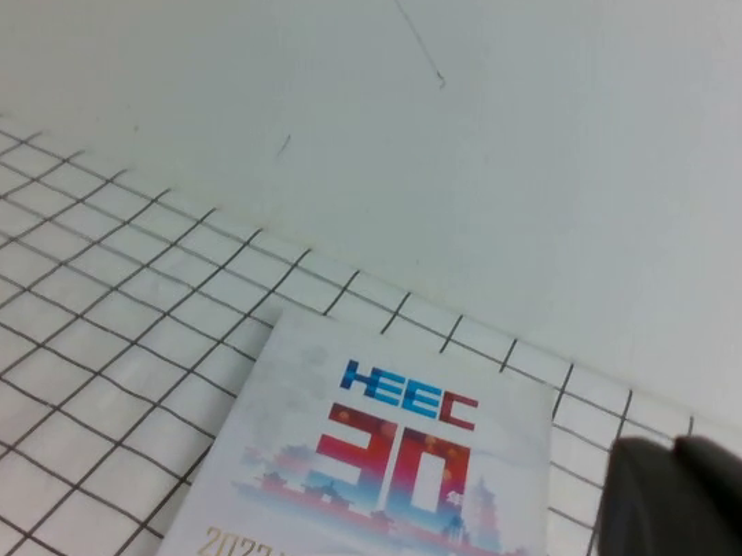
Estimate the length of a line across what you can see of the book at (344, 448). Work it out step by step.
Real size ≈ 23.4 cm
Edges: (212, 448), (548, 448)
Size in pixels = 548 − 212 = 336 px
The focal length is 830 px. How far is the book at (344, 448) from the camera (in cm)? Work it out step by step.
Distance = focal length × real size ÷ size in pixels = 830 × 23.4 ÷ 336 = 57.8 cm
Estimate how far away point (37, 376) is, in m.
0.56
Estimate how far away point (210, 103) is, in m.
0.71
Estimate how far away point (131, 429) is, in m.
0.54
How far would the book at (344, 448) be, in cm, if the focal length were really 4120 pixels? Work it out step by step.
Distance = focal length × real size ÷ size in pixels = 4120 × 23.4 ÷ 336 = 286.9 cm
